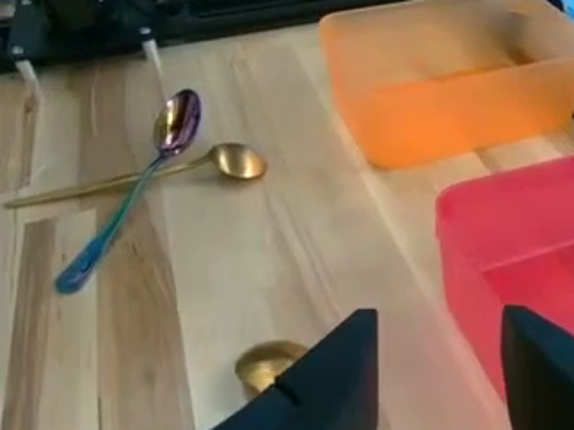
Comparing how far the point at <272, 304> and the point at <244, 171> are from the camera, the farther is the point at <244, 171>.
Comparing how far the point at <183, 130> and the point at <487, 420> are from the camera, the farther is the point at <183, 130>.
Comparing how far the point at <439, 105> and the point at <473, 350> are from the camera, the farther is the point at <439, 105>.
